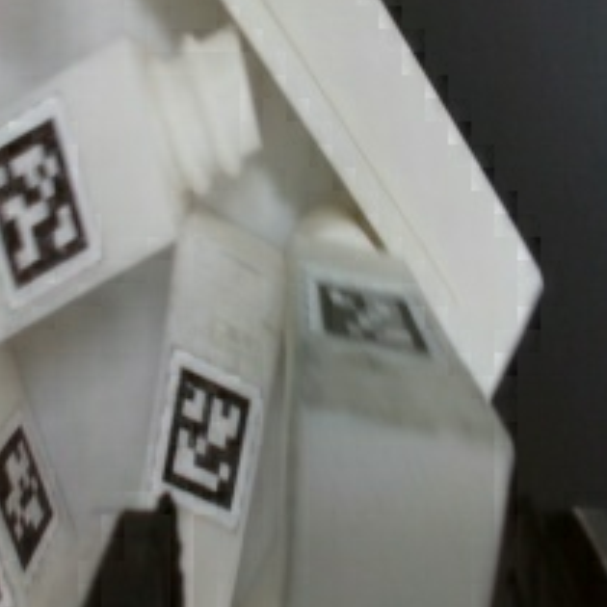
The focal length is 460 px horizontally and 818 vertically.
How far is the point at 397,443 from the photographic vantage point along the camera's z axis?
62 mm

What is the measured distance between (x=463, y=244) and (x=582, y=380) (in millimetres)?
77

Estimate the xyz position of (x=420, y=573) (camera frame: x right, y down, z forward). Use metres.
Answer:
(0.017, 0.022, 0.065)

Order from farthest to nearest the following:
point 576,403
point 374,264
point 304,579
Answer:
point 576,403, point 374,264, point 304,579

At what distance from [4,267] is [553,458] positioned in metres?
0.188

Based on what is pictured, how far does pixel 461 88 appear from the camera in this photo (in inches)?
6.17

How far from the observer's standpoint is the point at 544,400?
0.571ft

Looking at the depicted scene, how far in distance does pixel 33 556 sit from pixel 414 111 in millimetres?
137

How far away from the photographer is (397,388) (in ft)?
0.228

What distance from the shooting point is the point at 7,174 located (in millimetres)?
115

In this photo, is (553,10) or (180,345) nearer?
(180,345)

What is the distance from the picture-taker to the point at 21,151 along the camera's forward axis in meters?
0.114

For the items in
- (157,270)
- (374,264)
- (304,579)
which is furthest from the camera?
(157,270)

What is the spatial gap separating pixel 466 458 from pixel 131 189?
9.1 cm

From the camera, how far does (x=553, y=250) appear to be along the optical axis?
0.548 feet

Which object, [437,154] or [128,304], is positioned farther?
[128,304]

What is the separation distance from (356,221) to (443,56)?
0.050m

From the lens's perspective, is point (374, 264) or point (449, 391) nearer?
point (449, 391)

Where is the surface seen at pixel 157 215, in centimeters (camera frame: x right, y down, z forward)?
(-3.8, -1.3, 11.9)

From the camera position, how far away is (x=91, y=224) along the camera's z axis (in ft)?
0.388

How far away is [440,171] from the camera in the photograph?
13.0cm

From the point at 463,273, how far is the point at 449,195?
14mm

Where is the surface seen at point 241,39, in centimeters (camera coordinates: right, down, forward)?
(-1.7, -4.0, 12.4)
